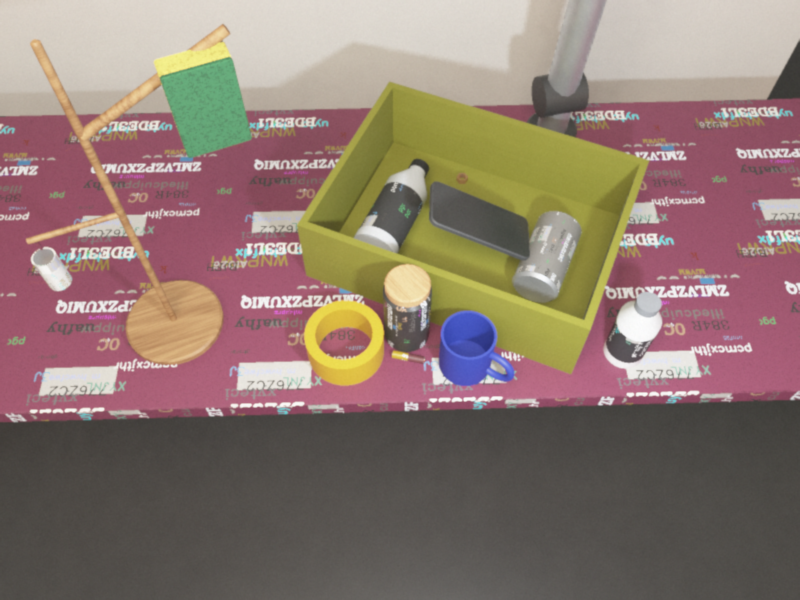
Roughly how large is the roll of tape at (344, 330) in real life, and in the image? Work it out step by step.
Actual size ≈ 11.3 cm
Opposite edges: (344, 300), (344, 384)
Apparent size = 384 − 300 = 84 px
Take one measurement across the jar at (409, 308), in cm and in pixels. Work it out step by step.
Actual size ≈ 5.8 cm
Opposite edges: (384, 308), (430, 308)
Apparent size = 430 − 384 = 46 px
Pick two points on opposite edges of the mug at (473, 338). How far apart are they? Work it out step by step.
Actual size ≈ 9.3 cm
Opposite edges: (470, 311), (478, 382)
Apparent size = √((478 − 470)² + (382 − 311)²) = 71 px
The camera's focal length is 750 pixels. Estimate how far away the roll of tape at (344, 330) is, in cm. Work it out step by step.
Depth = focal length × actual size ÷ apparent size = 750 × 11.3 ÷ 84 = 100.9 cm
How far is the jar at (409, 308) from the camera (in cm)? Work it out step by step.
Depth = focal length × actual size ÷ apparent size = 750 × 5.8 ÷ 46 = 94.6 cm
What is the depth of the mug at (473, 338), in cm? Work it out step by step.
Depth = focal length × actual size ÷ apparent size = 750 × 9.3 ÷ 71 = 98.2 cm
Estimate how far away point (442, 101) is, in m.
1.113
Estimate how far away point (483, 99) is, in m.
1.484
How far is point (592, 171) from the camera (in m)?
1.098
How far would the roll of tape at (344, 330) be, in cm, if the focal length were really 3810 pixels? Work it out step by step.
Depth = focal length × actual size ÷ apparent size = 3810 × 11.3 ÷ 84 = 512.5 cm
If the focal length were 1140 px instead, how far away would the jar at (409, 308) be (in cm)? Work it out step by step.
Depth = focal length × actual size ÷ apparent size = 1140 × 5.8 ÷ 46 = 143.7 cm
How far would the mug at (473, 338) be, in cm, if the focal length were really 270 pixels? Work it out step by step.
Depth = focal length × actual size ÷ apparent size = 270 × 9.3 ÷ 71 = 35.4 cm
